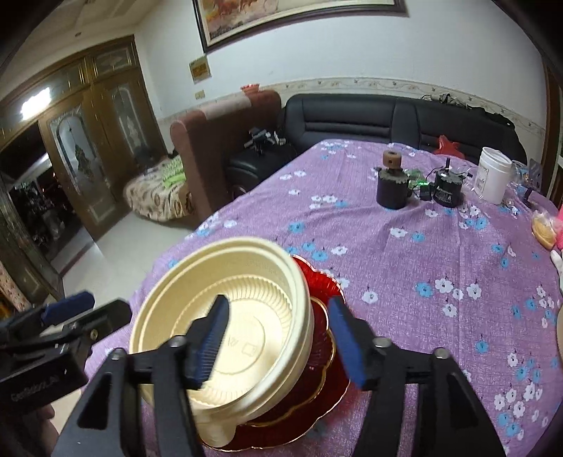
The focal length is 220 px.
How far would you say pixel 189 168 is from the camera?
3.980 ft

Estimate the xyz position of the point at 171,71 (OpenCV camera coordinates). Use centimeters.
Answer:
(-134.2, -215.5, 181.6)

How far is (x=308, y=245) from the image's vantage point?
304 millimetres

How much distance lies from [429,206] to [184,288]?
400 mm

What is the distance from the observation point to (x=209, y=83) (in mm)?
1768

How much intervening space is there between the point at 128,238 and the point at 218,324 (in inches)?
95.35

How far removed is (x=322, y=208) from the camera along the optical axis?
1.163ft

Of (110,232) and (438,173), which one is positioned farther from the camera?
(110,232)

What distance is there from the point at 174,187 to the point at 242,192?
0.631 m

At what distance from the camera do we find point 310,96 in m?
1.330

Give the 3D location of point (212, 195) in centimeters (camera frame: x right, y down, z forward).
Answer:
(-43.5, -30.7, 135.5)

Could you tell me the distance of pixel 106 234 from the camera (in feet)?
7.111

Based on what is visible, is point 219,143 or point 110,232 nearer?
point 219,143

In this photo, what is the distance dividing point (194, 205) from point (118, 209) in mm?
1829

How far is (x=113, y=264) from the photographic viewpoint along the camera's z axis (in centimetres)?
167.4

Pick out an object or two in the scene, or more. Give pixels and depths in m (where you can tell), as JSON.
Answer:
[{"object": "dark jar", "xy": [391, 190], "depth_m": 0.316}, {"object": "white tub", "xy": [493, 179]}]

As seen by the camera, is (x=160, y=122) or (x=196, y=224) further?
(x=160, y=122)

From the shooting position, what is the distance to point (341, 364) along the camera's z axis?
5.78 inches
